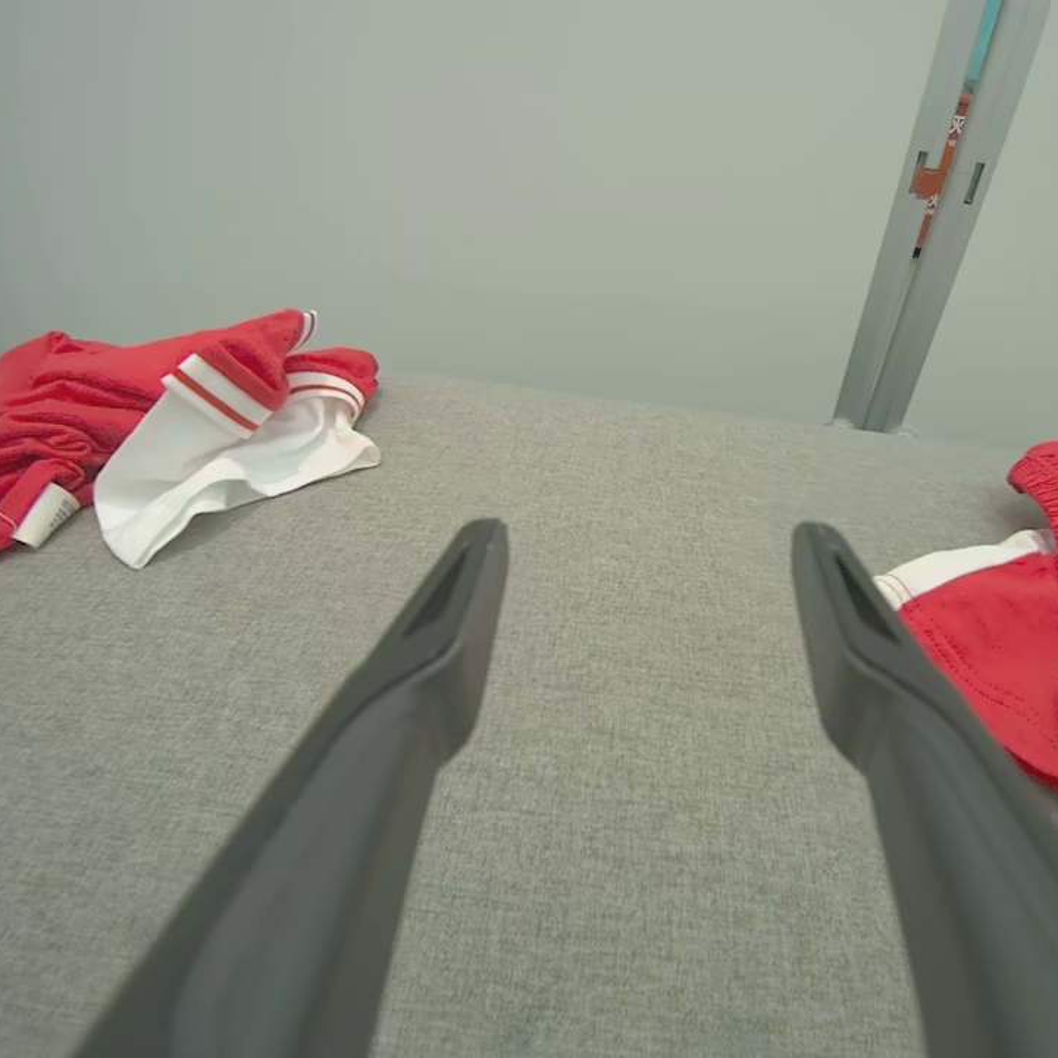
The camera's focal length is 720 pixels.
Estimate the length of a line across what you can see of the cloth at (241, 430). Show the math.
Physical size: about 14.6 cm
Endpoints: (94, 495), (375, 372)
Apparent size = sqrt((375 - 94)^2 + (495 - 372)^2) = 307 px
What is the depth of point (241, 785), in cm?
20.1
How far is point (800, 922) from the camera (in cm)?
18.5
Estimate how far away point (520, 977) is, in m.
0.169
